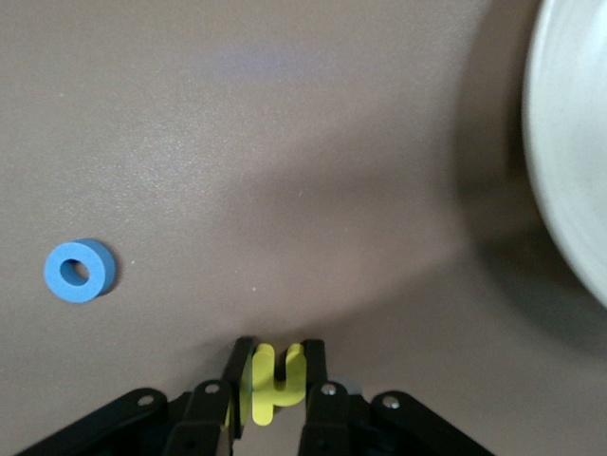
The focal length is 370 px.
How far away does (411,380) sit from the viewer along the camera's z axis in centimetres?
15.8

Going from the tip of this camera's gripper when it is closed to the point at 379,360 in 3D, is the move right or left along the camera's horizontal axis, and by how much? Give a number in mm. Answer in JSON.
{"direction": "right", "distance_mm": 43}

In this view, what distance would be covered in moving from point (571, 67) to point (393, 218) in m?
0.082

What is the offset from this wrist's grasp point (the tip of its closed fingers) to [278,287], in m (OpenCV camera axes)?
(-0.001, -0.036, -0.010)

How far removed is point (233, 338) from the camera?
0.515 ft

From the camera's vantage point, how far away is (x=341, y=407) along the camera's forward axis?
0.360ft

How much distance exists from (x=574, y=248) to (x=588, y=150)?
40mm

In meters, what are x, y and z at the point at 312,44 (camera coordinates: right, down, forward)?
(0.003, -0.071, 0.140)

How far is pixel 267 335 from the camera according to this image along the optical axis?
15.6cm

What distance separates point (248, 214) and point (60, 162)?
79mm

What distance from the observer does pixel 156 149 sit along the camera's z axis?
147 millimetres

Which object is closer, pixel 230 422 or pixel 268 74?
pixel 230 422

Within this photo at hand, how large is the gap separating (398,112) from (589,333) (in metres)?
0.122

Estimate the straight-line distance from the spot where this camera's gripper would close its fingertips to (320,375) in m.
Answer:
0.039

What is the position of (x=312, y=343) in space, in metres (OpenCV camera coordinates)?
(0.003, 0.047, 0.152)

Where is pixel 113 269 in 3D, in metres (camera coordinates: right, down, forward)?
(-0.080, 0.016, 0.151)

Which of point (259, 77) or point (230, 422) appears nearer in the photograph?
point (230, 422)

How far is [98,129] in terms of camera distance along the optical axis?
146 millimetres

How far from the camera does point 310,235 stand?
15.0 centimetres

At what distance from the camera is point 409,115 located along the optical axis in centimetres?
14.3

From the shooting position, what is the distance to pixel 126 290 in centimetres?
15.5

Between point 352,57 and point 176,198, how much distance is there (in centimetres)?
8.9

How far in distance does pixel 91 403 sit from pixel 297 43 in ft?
0.581

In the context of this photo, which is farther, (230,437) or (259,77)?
(259,77)

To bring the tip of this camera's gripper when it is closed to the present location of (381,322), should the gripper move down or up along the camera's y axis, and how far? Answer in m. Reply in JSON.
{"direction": "up", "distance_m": 0.021}
